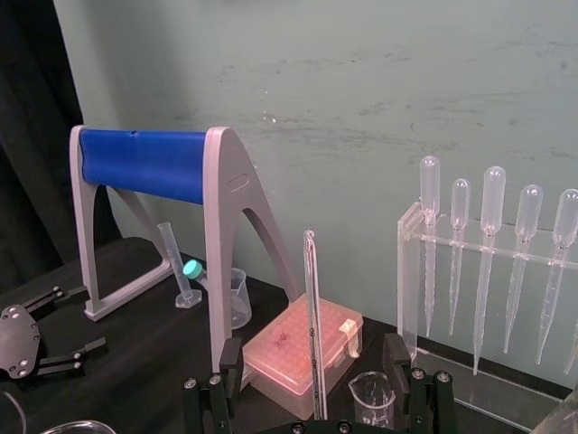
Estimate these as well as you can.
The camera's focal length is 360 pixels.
> Can you tell how much farther the camera is from the point at 172,256 than from the point at 303,400?
A. 85mm B. 124mm C. 181mm
C
> How much more distant from the viewpoint is the point at 258,90 than the point at 420,340?
A. 173mm B. 44mm C. 87mm D. 342mm
D
> Of the point at 309,214 and the point at 98,117, which sits deeper in the scene?
A. the point at 98,117 B. the point at 309,214
A
